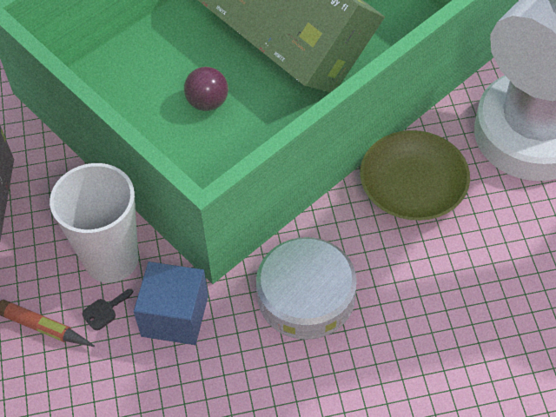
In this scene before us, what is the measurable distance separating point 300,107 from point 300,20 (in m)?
0.09

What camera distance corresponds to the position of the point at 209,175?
981 mm

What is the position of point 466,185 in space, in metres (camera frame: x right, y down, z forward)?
(0.171, -0.021, 0.948)

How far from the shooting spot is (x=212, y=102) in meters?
1.00

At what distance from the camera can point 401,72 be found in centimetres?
92.3

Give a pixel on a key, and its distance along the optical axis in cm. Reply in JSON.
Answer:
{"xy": [103, 310], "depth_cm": 90.5}

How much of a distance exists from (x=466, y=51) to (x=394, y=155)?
0.12 metres

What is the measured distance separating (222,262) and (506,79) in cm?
32.7

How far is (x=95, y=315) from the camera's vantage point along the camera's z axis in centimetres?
90.2

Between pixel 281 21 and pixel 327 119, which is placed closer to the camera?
pixel 327 119

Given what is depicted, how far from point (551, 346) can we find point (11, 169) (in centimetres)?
51.6

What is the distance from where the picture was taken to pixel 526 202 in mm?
959

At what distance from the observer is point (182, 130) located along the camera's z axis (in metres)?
1.01

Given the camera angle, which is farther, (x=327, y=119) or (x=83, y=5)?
(x=83, y=5)

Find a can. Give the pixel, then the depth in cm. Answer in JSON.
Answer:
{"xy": [306, 287], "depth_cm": 87.6}

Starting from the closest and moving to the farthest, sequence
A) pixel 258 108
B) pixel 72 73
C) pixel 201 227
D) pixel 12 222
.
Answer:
pixel 201 227, pixel 72 73, pixel 12 222, pixel 258 108

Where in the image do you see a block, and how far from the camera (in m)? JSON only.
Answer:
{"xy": [171, 303], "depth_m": 0.857}

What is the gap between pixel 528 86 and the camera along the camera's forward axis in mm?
883

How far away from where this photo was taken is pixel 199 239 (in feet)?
2.85

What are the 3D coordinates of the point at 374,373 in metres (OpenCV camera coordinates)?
(0.081, 0.138, 0.870)

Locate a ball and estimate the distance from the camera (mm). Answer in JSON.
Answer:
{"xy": [206, 89], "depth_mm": 989}
